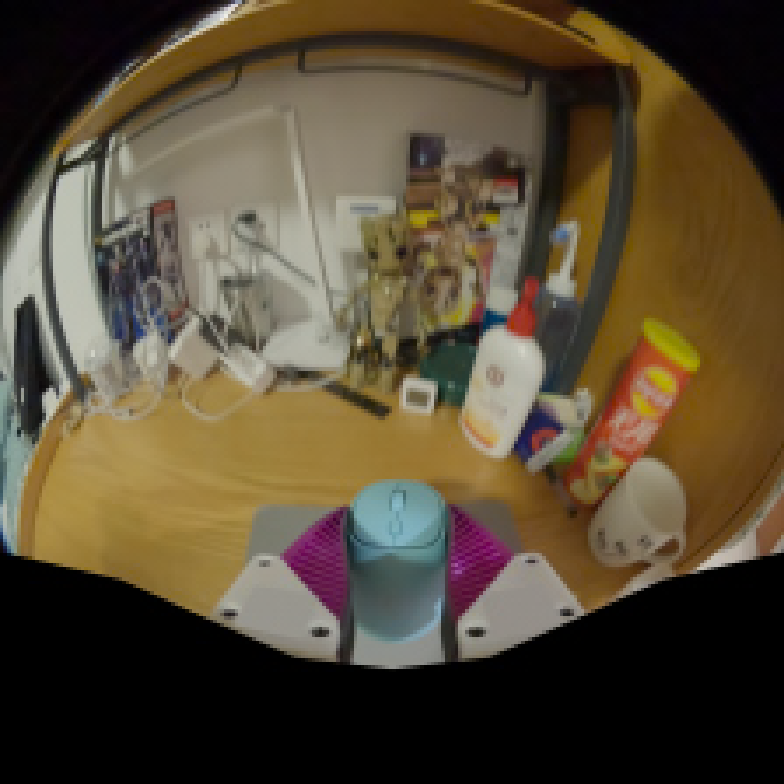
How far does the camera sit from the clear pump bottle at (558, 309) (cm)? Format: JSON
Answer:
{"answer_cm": 34.7}
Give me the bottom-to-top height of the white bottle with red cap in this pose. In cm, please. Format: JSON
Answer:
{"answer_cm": 17.8}
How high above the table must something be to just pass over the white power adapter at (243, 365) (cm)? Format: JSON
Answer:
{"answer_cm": 4.4}
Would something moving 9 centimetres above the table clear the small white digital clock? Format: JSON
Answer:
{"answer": true}
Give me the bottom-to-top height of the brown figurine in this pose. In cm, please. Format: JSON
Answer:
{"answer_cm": 21.7}
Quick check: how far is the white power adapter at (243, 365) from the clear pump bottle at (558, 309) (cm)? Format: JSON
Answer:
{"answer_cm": 44.4}
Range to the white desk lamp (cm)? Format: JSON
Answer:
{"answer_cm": 48.1}
